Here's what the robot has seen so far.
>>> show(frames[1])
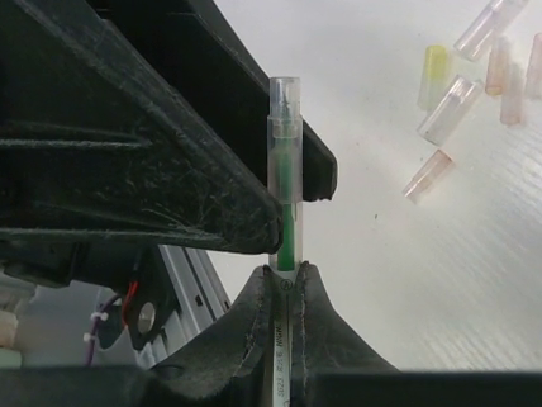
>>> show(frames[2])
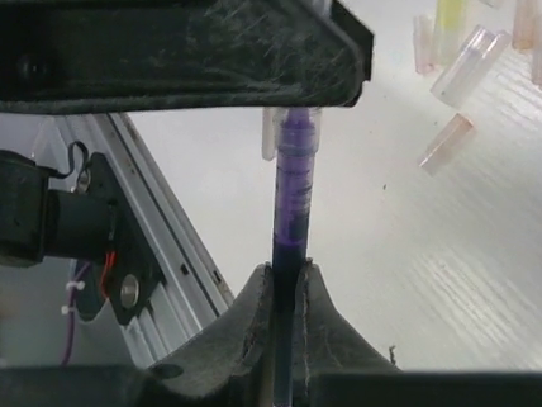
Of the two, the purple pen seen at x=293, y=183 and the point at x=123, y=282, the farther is the point at x=123, y=282.
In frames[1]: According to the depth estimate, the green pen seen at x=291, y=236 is 5.4 in from the camera.
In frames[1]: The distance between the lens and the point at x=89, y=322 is 22.9 in.
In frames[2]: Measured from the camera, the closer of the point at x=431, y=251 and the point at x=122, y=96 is the point at x=122, y=96.
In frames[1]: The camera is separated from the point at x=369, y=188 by 12.5 in.
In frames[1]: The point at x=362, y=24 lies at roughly 14.9 in from the camera.
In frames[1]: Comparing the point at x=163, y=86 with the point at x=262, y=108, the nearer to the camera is the point at x=163, y=86.
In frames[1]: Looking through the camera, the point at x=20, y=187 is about 5.3 in away.
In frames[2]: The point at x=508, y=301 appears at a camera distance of 8.4 in.
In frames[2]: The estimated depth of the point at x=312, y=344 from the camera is 3.3 in.
